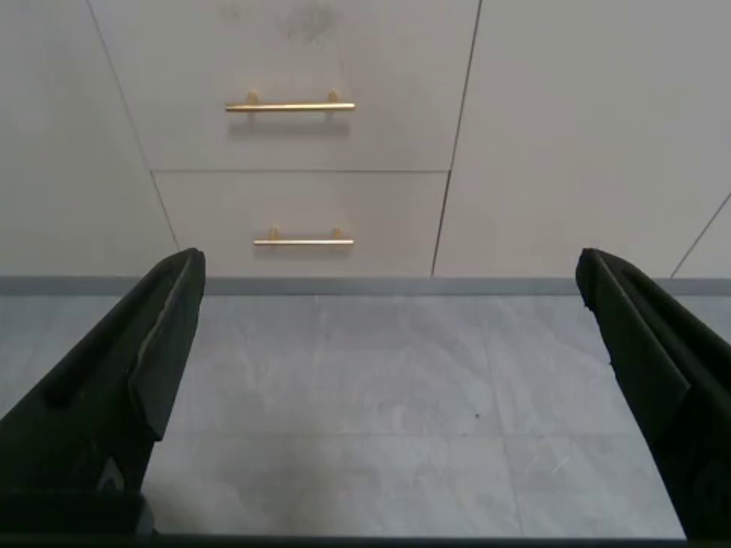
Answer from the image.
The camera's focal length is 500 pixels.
Operator: Depth reading at the point at [210, 358]?
Robot: 85.9 cm
Operator: Depth order question: does the point at [119, 55] come after the point at [297, 385] going away from the camera?
Robot: no
Operator: Which is closer to where the photo was taken from, the point at [468, 250] or the point at [657, 69]?
Robot: the point at [657, 69]
Operator: Who's farther from the camera here, the point at [340, 405] or the point at [573, 305]?
Robot: the point at [573, 305]
